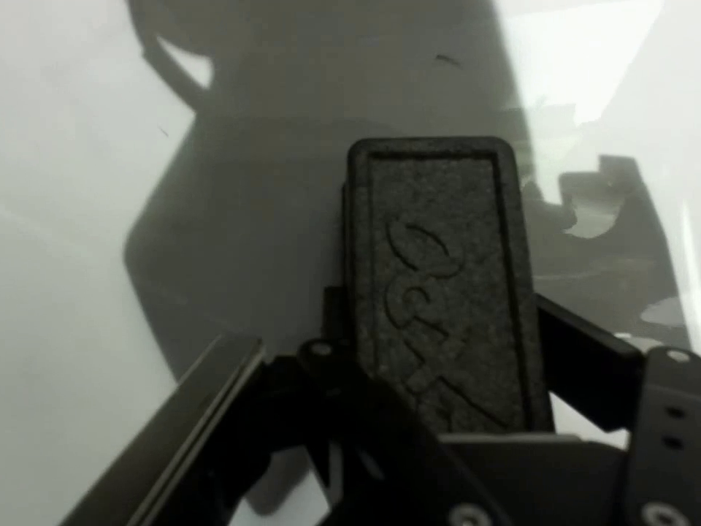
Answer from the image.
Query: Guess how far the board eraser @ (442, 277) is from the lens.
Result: ~14.2 centimetres.
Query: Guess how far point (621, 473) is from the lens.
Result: ~8.0 centimetres.
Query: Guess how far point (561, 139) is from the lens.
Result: ~19.4 centimetres.
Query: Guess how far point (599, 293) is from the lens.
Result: ~18.2 centimetres.
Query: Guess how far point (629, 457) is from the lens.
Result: ~8.1 centimetres.
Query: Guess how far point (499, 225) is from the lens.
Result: ~14.9 centimetres.
